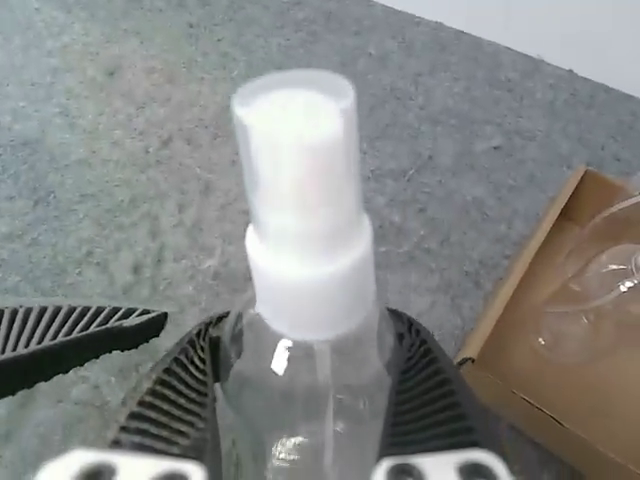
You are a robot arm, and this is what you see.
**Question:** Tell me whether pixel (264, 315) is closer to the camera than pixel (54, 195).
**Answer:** Yes

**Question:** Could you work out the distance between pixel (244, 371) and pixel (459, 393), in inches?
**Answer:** 1.9 inches

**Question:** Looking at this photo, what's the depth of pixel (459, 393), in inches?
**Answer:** 3.6 inches

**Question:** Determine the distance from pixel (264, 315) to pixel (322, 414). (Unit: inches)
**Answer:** 1.1 inches

